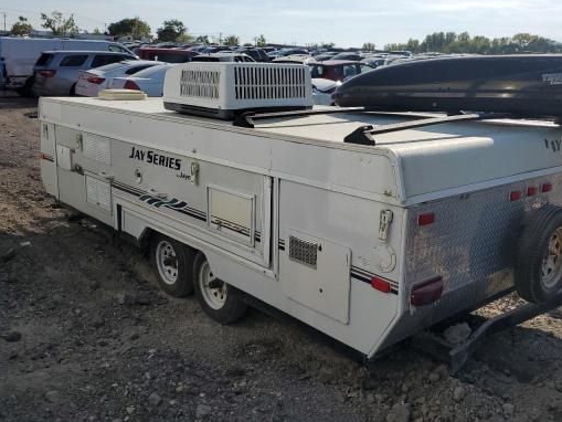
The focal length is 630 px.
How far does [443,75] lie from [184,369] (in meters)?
3.07

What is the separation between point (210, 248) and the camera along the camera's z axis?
15.5ft

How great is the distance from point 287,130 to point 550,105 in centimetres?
198

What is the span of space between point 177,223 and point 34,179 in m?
5.48

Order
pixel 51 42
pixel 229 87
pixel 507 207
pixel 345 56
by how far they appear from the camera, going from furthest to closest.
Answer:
pixel 345 56
pixel 51 42
pixel 229 87
pixel 507 207

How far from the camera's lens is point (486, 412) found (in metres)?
3.59

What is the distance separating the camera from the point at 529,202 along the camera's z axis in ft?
13.5

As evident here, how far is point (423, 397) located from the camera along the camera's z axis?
3.81 metres

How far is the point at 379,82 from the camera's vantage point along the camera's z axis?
18.3 ft

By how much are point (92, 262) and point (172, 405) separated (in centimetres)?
280

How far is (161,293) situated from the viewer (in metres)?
5.63

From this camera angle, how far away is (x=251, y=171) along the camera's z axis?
4.20 metres

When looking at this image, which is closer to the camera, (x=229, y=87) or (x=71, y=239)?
(x=229, y=87)

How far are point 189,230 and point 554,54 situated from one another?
3.16 meters

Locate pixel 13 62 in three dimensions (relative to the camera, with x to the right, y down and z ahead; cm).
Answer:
(-896, -499, 2126)

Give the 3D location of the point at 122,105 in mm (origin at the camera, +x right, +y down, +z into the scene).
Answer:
(-1549, -1029, 6151)

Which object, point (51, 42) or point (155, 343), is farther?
point (51, 42)

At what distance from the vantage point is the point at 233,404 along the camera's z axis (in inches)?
155

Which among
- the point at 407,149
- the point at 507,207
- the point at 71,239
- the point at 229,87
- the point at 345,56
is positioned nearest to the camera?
the point at 407,149

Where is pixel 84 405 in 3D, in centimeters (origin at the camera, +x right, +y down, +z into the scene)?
(-120, 119, 389)

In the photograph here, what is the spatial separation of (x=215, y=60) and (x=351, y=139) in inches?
110

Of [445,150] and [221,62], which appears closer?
[445,150]

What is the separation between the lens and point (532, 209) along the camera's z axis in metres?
4.16
